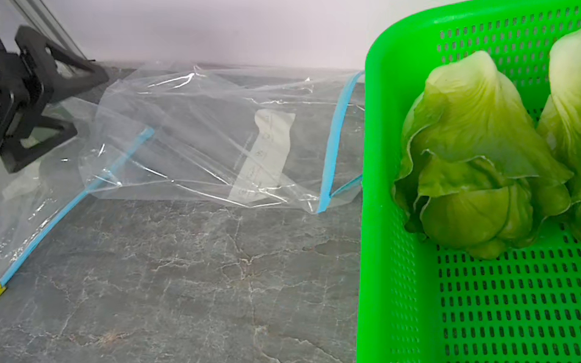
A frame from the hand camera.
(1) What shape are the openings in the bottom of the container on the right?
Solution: They are small, narrow slots with an elongated shape.
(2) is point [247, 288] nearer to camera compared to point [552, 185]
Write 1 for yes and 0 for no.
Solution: 0
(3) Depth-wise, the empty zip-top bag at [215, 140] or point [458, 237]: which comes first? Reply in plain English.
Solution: That would be point [458, 237].
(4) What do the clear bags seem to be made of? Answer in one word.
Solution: Plastic
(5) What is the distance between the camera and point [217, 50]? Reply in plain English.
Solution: Its depth is about 63.5 cm.
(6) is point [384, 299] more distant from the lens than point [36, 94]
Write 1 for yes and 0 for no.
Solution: 0
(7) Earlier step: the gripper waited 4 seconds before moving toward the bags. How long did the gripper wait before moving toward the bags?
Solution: 4 seconds
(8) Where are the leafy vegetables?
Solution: The leafy vegetables are in the green basket.
